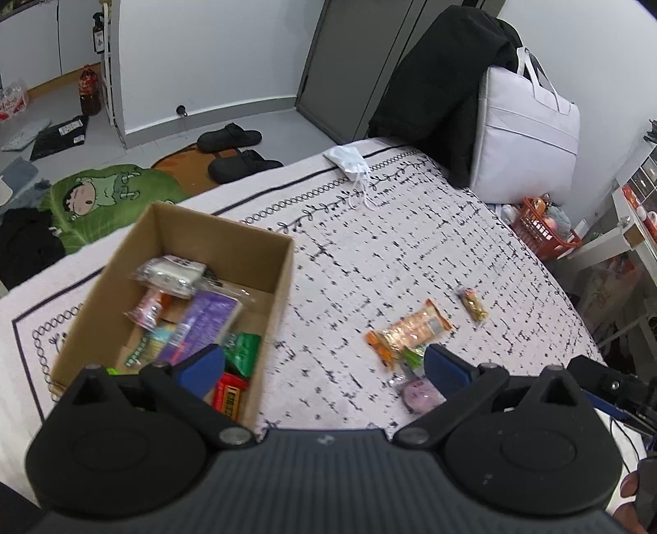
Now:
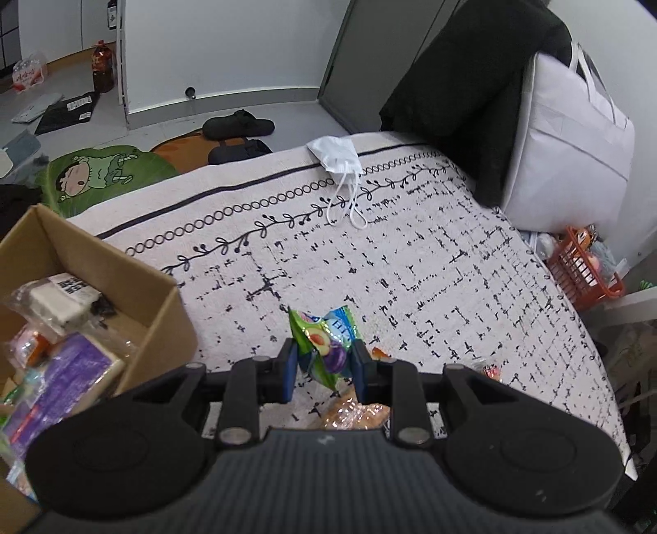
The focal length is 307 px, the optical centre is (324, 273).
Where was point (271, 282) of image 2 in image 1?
[324, 248]
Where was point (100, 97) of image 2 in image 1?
[89, 120]
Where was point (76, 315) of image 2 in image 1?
[198, 279]
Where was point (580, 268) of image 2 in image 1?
[537, 226]
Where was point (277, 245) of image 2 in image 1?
[321, 224]
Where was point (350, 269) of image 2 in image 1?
[372, 237]
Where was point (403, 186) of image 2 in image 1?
[396, 178]
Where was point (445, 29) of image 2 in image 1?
[417, 52]
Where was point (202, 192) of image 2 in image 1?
[259, 192]
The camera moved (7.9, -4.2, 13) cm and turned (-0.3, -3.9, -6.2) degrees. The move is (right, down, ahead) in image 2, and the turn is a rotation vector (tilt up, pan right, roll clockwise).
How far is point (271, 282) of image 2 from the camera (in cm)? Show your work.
In image 1: (324, 248)
Lens distortion: small
Corrected for the turn = (324, 248) rotated by (0.3, 3.9, 6.2) degrees = (348, 248)
Shift in x = 348 - 271 = 77 px
Pixels from centre = 348 - 324 = 24 px
Depth = (focal length × move right - pixels from centre × move ahead) / shift = (307 × 7.9 - 24 × 13) / 77 = (2425.3 - 312) / 77 = 2113.3 / 77 = 27.4 cm
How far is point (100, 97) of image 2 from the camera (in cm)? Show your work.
In image 1: (89, 120)
Lens distortion: too large to triangulate
Estimated depth ≈ 103.0 cm
